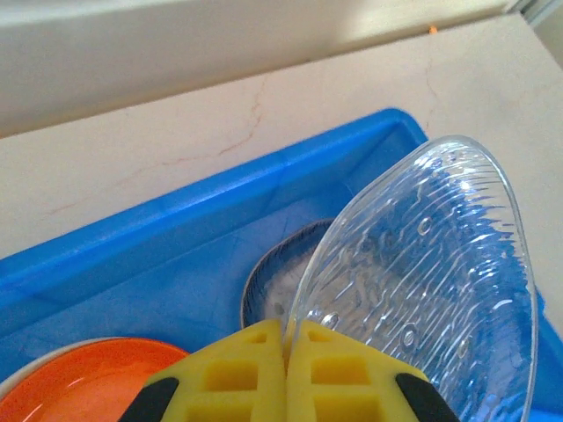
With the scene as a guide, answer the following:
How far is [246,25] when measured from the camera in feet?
0.972

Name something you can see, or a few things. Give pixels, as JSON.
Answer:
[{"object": "clear plate", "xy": [431, 264]}]

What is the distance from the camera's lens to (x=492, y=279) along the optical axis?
6.81 inches

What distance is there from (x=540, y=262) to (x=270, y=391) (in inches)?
15.98

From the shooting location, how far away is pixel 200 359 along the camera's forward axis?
7.1cm

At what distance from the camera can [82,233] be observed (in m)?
0.162

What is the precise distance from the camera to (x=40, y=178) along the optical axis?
0.258m

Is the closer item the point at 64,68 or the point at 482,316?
the point at 482,316

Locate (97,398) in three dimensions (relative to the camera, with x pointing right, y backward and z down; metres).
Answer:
(-0.111, -0.205, 0.113)

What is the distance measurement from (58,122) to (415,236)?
287mm

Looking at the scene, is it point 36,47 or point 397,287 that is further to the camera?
point 36,47

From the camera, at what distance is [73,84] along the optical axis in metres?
0.264

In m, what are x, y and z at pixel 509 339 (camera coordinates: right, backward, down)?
(0.116, -0.174, 0.066)

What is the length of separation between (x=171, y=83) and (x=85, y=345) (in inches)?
8.82

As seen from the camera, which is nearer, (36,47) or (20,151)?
(36,47)

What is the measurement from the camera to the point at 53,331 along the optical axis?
0.223 meters

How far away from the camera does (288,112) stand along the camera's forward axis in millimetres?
336

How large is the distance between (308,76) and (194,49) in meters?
0.121
